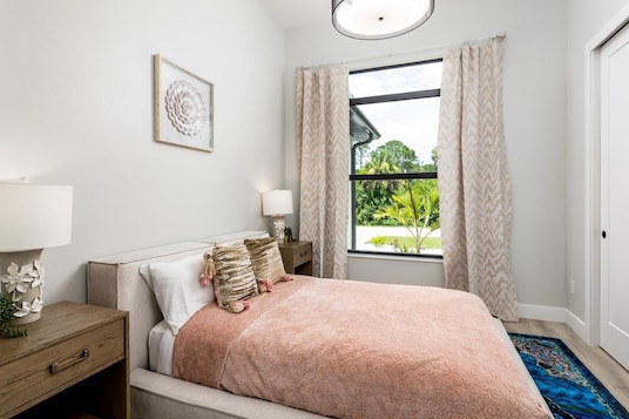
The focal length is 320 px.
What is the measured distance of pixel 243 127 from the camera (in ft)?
10.00

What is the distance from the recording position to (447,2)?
3.23m

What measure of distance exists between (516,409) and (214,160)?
95.5 inches

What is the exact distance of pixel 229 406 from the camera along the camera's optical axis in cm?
136

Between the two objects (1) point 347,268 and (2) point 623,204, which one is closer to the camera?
(2) point 623,204

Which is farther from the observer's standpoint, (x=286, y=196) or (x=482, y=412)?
(x=286, y=196)

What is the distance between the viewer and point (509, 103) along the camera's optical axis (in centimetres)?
307

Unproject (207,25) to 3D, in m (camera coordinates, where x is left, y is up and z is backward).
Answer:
(0.87, 1.49, -2.56)

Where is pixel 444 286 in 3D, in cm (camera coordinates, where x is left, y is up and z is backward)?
(-130, -78, -326)

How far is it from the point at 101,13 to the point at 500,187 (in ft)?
10.9

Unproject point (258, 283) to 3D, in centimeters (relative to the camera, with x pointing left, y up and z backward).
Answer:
(38, -50, -217)

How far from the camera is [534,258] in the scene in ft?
10.1

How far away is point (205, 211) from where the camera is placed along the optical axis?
8.43 ft

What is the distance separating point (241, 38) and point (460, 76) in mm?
2151

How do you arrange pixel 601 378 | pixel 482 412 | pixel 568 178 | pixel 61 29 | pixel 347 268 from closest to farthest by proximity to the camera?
pixel 482 412
pixel 61 29
pixel 601 378
pixel 568 178
pixel 347 268

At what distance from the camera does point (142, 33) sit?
199cm

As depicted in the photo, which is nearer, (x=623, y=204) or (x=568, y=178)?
(x=623, y=204)

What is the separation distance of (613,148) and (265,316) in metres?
2.68

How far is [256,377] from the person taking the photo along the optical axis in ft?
4.59

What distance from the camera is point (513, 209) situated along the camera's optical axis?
311 centimetres

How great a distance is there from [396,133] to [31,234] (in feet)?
10.6

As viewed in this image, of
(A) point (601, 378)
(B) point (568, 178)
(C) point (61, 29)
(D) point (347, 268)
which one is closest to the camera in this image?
(C) point (61, 29)

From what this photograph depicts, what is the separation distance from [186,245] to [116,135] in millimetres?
801
